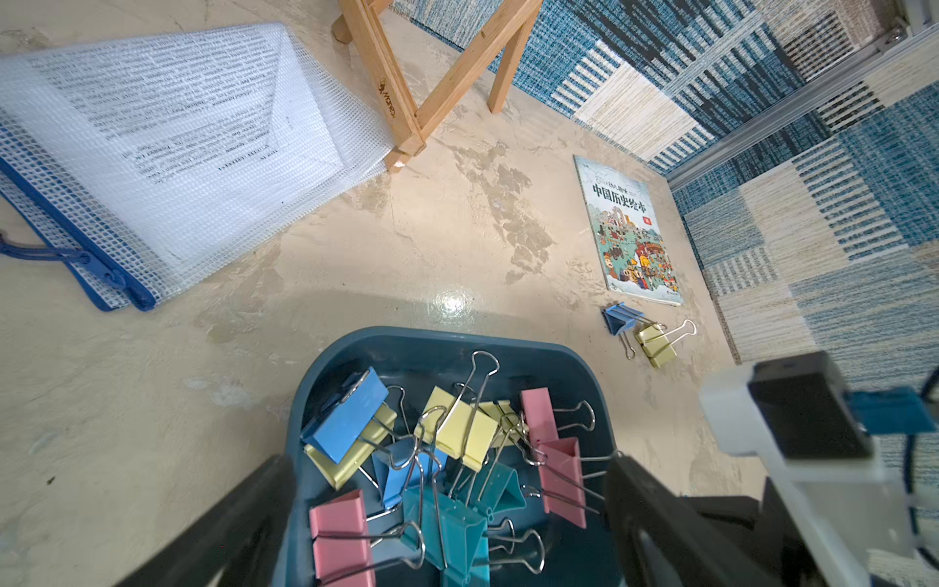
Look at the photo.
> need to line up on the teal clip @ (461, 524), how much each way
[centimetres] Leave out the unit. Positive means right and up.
(0.4, -11.8)
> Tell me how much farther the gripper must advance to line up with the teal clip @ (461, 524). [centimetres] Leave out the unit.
5.1
